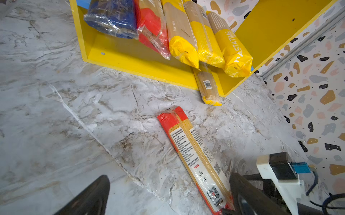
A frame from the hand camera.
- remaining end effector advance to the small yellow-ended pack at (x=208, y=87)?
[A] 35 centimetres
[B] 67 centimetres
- [A]
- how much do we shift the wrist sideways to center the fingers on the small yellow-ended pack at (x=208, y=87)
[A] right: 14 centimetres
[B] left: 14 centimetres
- [A]
